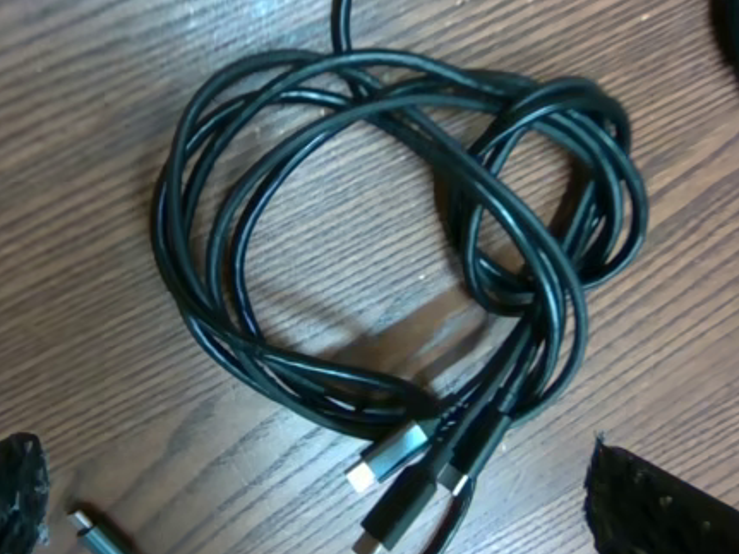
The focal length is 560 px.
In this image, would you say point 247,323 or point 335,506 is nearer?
point 247,323

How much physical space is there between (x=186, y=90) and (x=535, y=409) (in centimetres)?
14.4

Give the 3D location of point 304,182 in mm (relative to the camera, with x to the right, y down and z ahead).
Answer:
(-20, -29, 172)

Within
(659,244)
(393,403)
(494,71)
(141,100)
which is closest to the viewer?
(141,100)

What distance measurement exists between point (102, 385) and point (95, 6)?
112 mm

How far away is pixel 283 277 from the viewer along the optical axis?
0.179 meters

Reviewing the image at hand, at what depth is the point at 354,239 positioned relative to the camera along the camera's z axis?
182 mm

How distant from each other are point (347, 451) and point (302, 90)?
5.03 inches

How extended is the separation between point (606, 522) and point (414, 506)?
7.6 centimetres

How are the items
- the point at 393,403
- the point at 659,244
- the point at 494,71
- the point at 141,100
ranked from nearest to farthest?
the point at 141,100, the point at 494,71, the point at 393,403, the point at 659,244

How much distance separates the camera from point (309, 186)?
0.565ft

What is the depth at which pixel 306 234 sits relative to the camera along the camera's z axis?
17.7 centimetres

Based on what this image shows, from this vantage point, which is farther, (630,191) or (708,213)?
(708,213)

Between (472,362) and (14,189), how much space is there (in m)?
0.160

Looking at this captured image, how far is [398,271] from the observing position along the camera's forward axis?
19.0 centimetres

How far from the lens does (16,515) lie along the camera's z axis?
0.082m

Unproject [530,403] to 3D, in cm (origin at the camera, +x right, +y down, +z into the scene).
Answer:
(5.1, 4.1, 18.3)

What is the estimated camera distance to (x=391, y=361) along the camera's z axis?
20.0cm

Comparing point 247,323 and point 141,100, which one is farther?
point 247,323

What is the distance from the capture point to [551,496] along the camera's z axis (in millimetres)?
242

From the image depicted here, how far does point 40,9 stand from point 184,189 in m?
0.059

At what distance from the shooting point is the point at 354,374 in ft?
0.560

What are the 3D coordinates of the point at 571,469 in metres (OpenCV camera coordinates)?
(0.084, 0.080, 0.240)
